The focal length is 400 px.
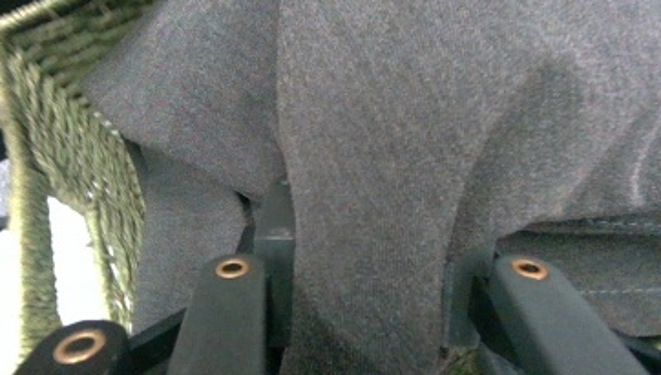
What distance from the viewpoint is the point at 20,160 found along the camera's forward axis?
0.16 m

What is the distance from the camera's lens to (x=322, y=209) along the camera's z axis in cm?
8.1

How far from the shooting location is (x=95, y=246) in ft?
0.62

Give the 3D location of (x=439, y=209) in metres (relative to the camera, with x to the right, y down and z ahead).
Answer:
(0.021, 0.004, 0.077)

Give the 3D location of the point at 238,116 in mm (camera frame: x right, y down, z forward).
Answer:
(-25, -20, 109)

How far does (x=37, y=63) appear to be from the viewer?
8.40 inches

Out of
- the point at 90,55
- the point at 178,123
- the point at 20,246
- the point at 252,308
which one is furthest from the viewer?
the point at 90,55

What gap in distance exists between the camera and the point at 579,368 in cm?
5.6

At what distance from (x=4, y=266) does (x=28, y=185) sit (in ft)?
0.49

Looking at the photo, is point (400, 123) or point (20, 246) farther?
point (20, 246)

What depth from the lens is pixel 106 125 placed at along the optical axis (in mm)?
267

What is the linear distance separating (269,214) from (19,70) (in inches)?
7.68

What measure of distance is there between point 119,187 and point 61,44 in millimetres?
86

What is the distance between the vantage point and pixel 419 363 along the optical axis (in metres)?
0.08

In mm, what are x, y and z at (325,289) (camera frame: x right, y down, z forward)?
(-1, 20, 79)

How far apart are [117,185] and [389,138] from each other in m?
0.21

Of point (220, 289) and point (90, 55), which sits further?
point (90, 55)

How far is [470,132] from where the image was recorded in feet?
0.25

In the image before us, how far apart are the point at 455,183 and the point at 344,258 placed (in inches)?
1.02

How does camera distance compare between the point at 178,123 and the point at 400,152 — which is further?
the point at 178,123

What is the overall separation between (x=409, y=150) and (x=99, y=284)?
16.7 centimetres

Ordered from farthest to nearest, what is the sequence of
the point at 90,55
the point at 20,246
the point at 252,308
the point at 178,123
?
the point at 90,55 > the point at 20,246 > the point at 178,123 > the point at 252,308

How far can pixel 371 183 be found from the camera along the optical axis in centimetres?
8.0
